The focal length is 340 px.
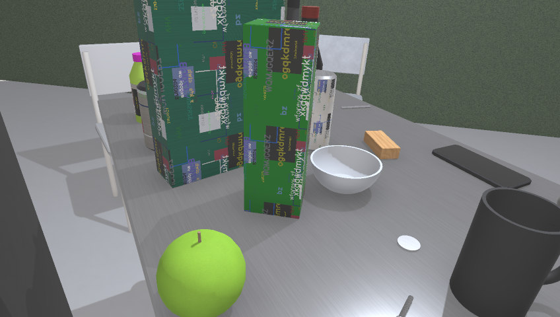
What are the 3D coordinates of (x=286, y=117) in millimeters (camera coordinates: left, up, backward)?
(-7, 44, -366)

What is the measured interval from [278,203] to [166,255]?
0.561 ft

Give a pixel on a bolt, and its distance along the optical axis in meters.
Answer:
(406, 306), 0.308 meters

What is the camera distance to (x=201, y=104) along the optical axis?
45.0cm

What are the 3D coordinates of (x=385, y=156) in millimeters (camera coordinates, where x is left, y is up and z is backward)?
(-182, 3, -583)

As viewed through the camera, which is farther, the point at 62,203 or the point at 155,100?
the point at 62,203

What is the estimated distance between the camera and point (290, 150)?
38.3 cm

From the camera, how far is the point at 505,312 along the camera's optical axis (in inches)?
11.63

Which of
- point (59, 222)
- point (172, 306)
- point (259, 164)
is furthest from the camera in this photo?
point (59, 222)

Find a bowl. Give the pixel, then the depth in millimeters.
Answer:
[345,167], 527 millimeters

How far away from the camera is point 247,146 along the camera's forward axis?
39.1 centimetres

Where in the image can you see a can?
(322,109)

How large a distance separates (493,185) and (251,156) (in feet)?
1.257

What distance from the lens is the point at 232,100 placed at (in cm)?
47.7

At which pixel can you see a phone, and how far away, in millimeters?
(481, 167), 556 millimeters

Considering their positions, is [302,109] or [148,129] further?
[148,129]

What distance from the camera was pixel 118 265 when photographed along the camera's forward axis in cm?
150.4

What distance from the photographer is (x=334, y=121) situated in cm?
73.7

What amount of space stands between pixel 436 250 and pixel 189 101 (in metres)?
0.350

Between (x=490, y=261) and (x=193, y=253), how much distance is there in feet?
0.814

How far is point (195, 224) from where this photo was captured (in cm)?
40.7
